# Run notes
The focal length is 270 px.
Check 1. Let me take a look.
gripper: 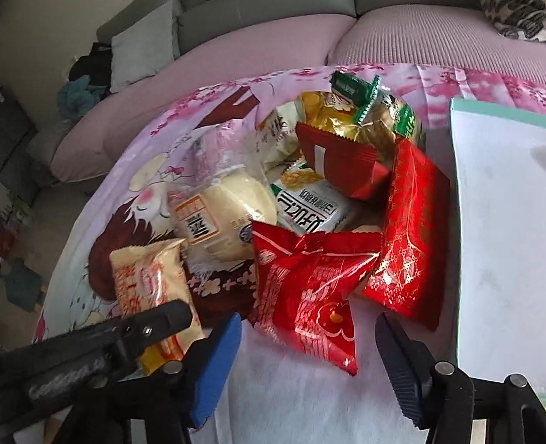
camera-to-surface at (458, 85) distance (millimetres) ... 239
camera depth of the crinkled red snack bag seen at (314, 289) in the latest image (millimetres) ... 111
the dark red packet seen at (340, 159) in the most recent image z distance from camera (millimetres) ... 142
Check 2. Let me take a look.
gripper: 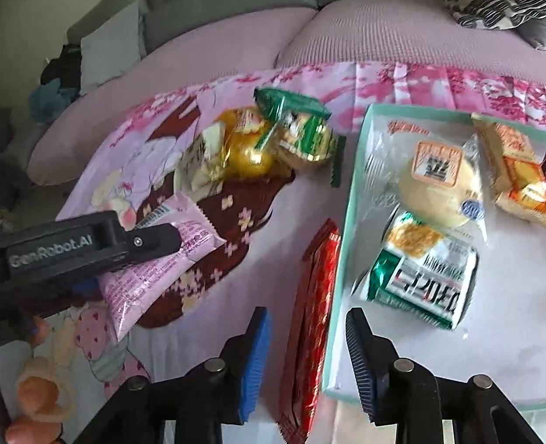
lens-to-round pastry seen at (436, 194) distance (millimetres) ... 143
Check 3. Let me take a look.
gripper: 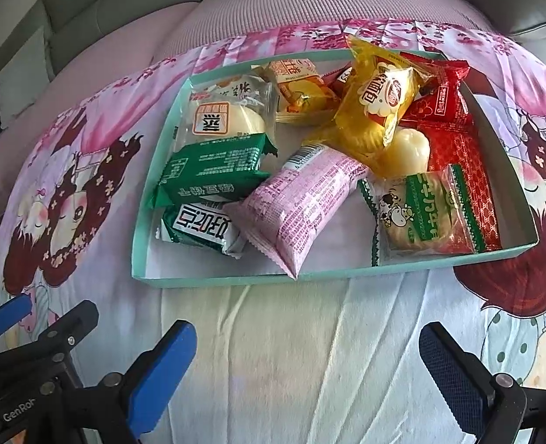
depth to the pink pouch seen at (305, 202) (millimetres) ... 149
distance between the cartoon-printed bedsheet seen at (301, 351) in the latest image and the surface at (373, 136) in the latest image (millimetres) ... 146
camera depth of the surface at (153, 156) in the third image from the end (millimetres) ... 347
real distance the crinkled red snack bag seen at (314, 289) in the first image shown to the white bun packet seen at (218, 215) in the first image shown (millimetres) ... 72
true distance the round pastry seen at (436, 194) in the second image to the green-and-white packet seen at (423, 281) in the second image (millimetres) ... 56
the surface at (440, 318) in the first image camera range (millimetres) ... 125
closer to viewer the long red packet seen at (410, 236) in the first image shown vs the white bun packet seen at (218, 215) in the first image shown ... long red packet
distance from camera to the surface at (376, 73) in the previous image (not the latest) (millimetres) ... 300
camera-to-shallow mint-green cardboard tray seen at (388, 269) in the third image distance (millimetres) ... 141
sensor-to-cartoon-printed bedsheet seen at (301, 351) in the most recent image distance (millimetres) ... 154
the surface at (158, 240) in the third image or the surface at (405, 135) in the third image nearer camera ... surface at (405, 135) in the third image
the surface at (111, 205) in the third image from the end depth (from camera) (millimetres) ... 321
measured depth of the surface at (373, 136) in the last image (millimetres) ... 161
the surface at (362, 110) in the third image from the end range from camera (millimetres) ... 186
